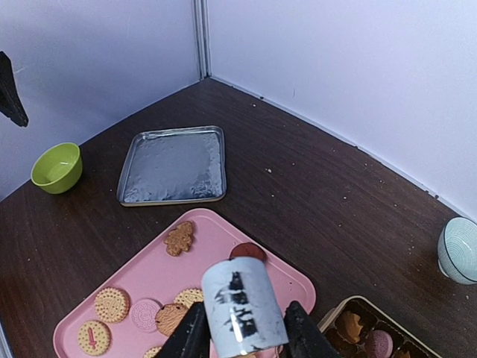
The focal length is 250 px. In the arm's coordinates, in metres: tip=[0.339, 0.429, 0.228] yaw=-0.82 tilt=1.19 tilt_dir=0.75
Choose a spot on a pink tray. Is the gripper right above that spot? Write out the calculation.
Pink tray: pixel (154, 275)
Where the gripper would land: (246, 312)
Offset right in the picture ≈ -0.119 m
Offset up in the picture ≈ 0.096 m
Picture right, in the arm's axes = (cos(yaw), sin(yaw)) = (cos(-0.82), sin(-0.82)) = (0.682, -0.731)
Picture up, in the arm's axes = (-sin(yaw), cos(yaw)) = (0.731, 0.682)
Move = offset right * picture right + offset up * picture up = -0.119 * (0.682, -0.731) + 0.096 * (0.731, 0.682) = (-0.011, 0.152) m
Goal = tip + move = (0.339, 0.429) + (-0.011, 0.152) = (0.328, 0.581) m
Length of the move = sqrt((-0.011)^2 + 0.152^2) = 0.152 m
Lined up (within 0.02 m)? 0.152 >= 0.02, so no
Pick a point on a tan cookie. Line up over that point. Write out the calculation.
Tan cookie: pixel (93, 335)
Where the gripper would land: (246, 312)
Offset right in the picture ≈ -0.190 m
Offset up in the picture ≈ 0.000 m
Picture right, in the arm's axes = (cos(yaw), sin(yaw)) = (cos(-0.82), sin(-0.82)) = (0.682, -0.731)
Picture up, in the arm's axes = (-sin(yaw), cos(yaw)) = (0.731, 0.682)
Move = offset right * picture right + offset up * picture up = -0.190 * (0.682, -0.731) + 0.000 * (0.731, 0.682) = (-0.130, 0.139) m
Goal = tip + move = (0.339, 0.429) + (-0.130, 0.139) = (0.209, 0.568) m
Length of the move = sqrt((-0.130)^2 + 0.139^2) = 0.190 m
Lined up before the move (within 0.02 m)? 0.190 >= 0.02, so no
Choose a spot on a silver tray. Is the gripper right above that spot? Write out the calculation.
Silver tray: pixel (173, 165)
Where the gripper would land: (246, 312)
Offset right in the picture ≈ -0.126 m
Offset up in the picture ≈ 0.299 m
Picture right, in the arm's axes = (cos(yaw), sin(yaw)) = (cos(-0.82), sin(-0.82)) = (0.682, -0.731)
Picture up, in the arm's axes = (-sin(yaw), cos(yaw)) = (0.731, 0.682)
Move = offset right * picture right + offset up * picture up = -0.126 * (0.682, -0.731) + 0.299 * (0.731, 0.682) = (0.133, 0.296) m
Goal = tip + move = (0.339, 0.429) + (0.133, 0.296) = (0.472, 0.725) m
Length of the move = sqrt(0.133^2 + 0.296^2) = 0.325 m
Lined up (within 0.02 m)? 0.325 >= 0.02, so no
